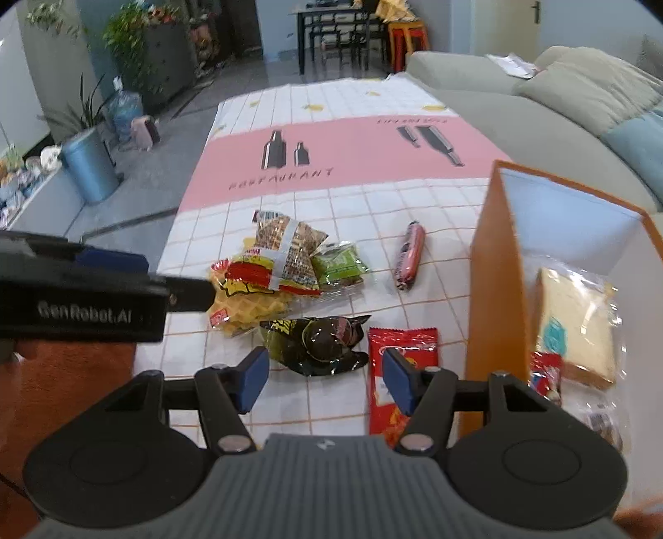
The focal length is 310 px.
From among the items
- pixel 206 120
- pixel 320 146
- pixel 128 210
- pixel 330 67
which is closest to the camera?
pixel 320 146

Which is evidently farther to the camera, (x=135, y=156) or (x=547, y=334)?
(x=135, y=156)

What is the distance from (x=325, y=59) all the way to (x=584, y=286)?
13.794ft

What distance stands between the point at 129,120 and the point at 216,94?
39.10 inches

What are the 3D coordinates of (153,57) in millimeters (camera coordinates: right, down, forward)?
(-1602, -2042, 1967)

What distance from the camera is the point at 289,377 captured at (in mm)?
254

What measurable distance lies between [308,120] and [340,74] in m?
2.682

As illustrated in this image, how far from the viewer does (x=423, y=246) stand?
0.341 m

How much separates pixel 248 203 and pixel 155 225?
0.920 m

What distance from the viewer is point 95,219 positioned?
4.098 feet

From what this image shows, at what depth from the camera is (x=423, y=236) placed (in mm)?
331

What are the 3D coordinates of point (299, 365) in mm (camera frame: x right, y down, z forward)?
(-21, 66, 233)

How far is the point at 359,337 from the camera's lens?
256 mm

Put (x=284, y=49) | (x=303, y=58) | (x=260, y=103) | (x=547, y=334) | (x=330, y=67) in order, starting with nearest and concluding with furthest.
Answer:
(x=547, y=334) → (x=260, y=103) → (x=303, y=58) → (x=330, y=67) → (x=284, y=49)

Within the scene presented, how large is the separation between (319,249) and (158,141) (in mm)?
2009

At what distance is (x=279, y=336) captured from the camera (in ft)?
0.763

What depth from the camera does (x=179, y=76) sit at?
8.496 ft

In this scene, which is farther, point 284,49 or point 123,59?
point 284,49

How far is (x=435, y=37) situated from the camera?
6.430 feet

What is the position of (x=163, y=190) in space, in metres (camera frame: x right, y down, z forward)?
(-0.789, -0.430, 1.307)

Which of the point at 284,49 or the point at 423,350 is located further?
the point at 284,49

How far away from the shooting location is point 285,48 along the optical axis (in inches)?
143.57

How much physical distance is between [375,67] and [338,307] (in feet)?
11.439
